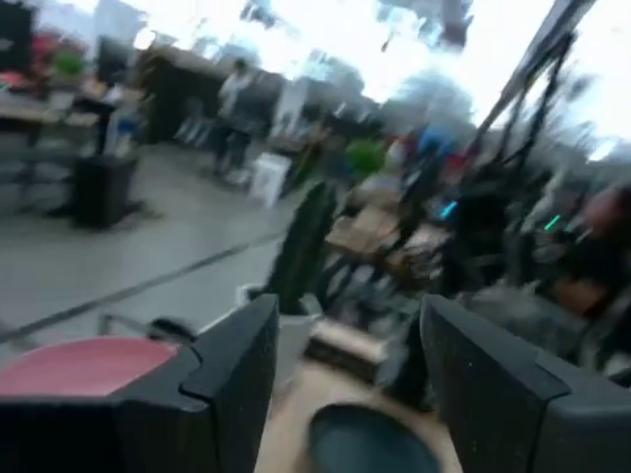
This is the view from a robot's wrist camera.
Q1. The surface at x=54, y=159 further away than the surface at x=199, y=293? Yes or no?
A1. Yes.

Q2. The surface at x=196, y=285 — depth in cm? A rough figure will do.
A2. Roughly 320 cm.

Q3. What's the camera depth reading for the surface at x=161, y=379 in cm? A rough figure will do.
A3. It's roughly 6 cm from the lens.

Q4. which is nearer, the surface at x=270, y=30 or the surface at x=239, y=397
A4. The surface at x=239, y=397 is in front.

Q5. What's the camera depth reading for the surface at x=120, y=308 in cm? A rough figure will do.
A5. Somewhere near 262 cm.

Q6. What's the as-the-crow-flies distance from the surface at x=196, y=285 to the surface at x=120, y=308 in cm? A rough figure will do.
A6. Straight line: 66 cm.

Q7. how far is the surface at x=239, y=397 from the surface at x=270, y=30 in real life
Answer in cm. A rough figure will do.
A7. Around 605 cm.

